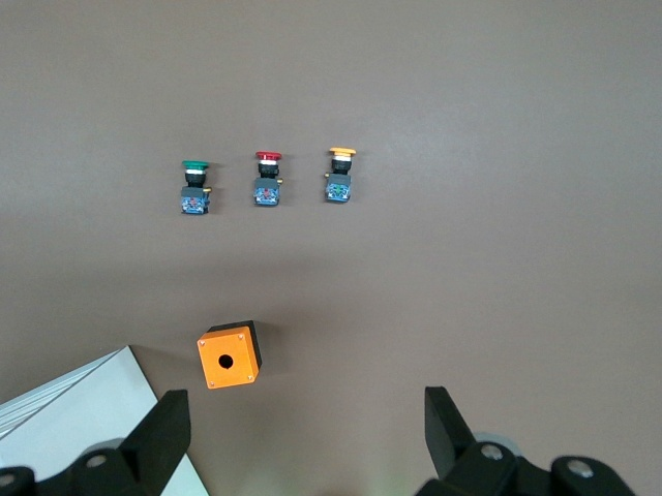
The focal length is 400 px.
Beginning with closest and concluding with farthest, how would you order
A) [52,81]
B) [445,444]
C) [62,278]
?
[445,444] < [52,81] < [62,278]

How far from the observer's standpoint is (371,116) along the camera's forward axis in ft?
1.957

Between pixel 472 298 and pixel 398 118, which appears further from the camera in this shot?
pixel 472 298

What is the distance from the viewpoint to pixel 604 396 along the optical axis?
2.149 ft

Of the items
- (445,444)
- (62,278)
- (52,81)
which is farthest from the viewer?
(62,278)

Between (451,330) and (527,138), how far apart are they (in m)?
0.316

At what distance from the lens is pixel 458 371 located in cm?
65.3

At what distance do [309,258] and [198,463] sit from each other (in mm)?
410

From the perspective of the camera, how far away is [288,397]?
665 millimetres

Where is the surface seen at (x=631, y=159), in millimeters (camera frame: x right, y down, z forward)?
(450, -136, 599)

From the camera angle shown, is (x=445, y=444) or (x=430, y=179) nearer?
(x=445, y=444)

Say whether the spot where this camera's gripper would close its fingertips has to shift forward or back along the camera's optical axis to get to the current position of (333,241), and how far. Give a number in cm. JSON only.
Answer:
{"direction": "forward", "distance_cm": 46.2}

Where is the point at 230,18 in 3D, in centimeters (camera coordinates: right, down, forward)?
(-15.0, -33.8, 57.9)

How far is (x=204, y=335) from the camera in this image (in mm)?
604

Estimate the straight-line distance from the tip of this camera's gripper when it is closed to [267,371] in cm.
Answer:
52.4

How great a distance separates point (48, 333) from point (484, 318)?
71.2 cm

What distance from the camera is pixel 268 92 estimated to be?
0.594m

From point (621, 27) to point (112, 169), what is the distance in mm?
782

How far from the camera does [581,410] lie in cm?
65.9

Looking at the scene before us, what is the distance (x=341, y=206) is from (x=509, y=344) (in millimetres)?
352

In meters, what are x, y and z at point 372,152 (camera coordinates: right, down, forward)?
(0.060, -0.147, 0.604)

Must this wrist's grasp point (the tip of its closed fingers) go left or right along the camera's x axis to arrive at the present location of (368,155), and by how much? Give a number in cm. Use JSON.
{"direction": "right", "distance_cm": 6.4}

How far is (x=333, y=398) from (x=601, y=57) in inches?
26.07

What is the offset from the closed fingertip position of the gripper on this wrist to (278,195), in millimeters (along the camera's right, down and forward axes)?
(-70, -140, 431)

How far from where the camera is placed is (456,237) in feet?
2.037

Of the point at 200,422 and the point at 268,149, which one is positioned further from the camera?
the point at 200,422

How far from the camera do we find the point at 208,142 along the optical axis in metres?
0.606
